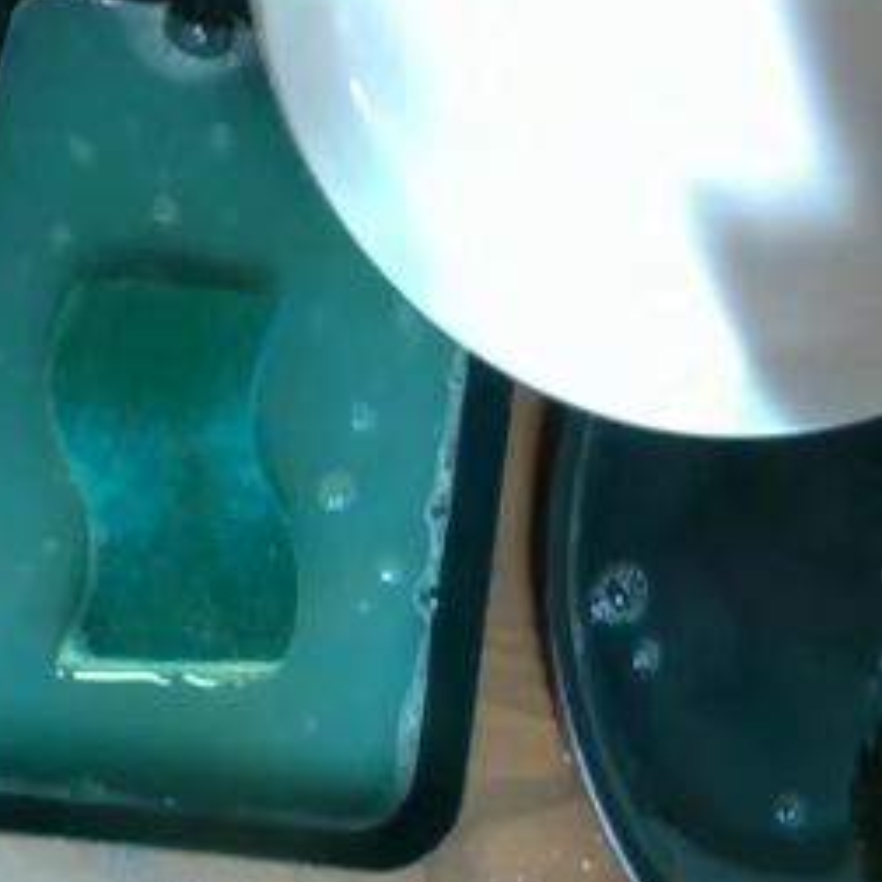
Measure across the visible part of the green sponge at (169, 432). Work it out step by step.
True size ≈ 11.7 cm
Endpoints: (160, 282), (185, 667)
Apparent size = √((185 - 160)² + (667 - 282)²) = 386 px
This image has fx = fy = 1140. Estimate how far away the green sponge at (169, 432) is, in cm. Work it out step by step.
Distance from the camera = focal length · true size / apparent size = 1140 · 11.7 / 386 = 34.6 cm
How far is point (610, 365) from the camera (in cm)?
25.9
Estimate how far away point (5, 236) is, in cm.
36.6
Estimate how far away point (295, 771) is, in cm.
35.8
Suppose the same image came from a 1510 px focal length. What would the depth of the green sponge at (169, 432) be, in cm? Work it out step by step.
Distance from the camera = focal length · true size / apparent size = 1510 · 11.7 / 386 = 45.8 cm
